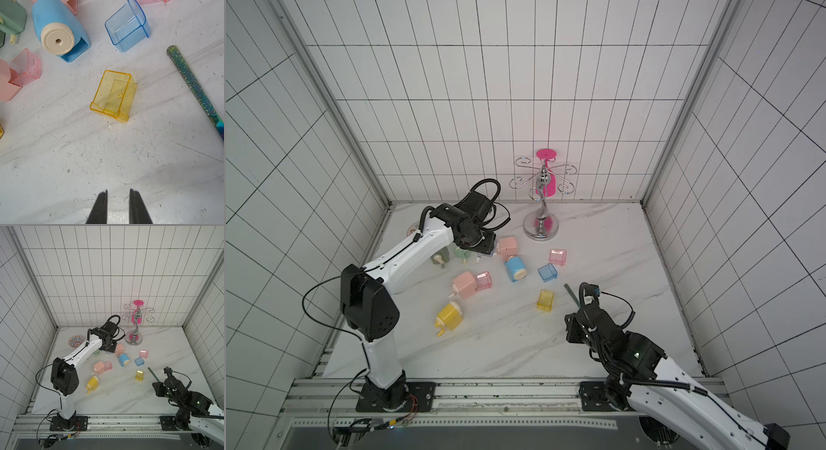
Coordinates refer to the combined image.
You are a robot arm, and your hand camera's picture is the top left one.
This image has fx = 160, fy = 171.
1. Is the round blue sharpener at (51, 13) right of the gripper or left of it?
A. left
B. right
A. left
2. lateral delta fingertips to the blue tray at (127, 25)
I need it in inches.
Right: 0.5 inches.
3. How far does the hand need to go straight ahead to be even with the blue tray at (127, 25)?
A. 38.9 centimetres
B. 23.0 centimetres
B. 23.0 centimetres
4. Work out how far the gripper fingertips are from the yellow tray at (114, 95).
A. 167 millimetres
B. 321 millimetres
A. 167 millimetres
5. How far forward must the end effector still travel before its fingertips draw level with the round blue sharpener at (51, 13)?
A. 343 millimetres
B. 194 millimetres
B. 194 millimetres
